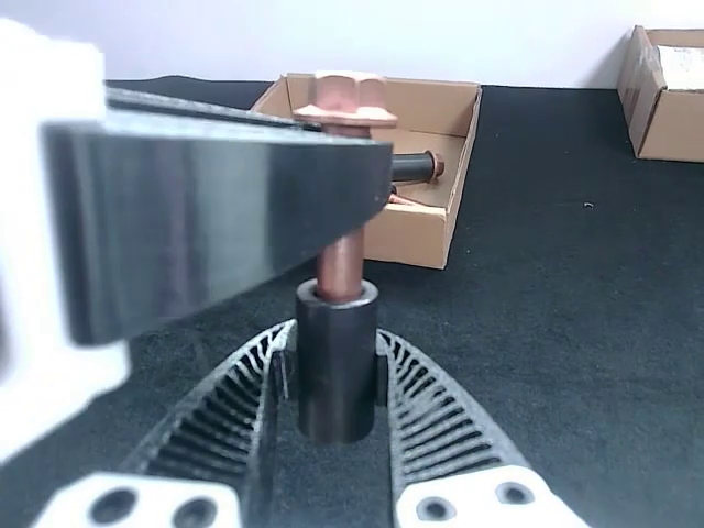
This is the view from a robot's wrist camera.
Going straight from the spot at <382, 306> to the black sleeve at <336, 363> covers 16 cm.
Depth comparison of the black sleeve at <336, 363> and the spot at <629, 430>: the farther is the spot at <629, 430>.
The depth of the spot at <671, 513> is 18 cm.
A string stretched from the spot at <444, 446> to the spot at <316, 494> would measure 13 cm.
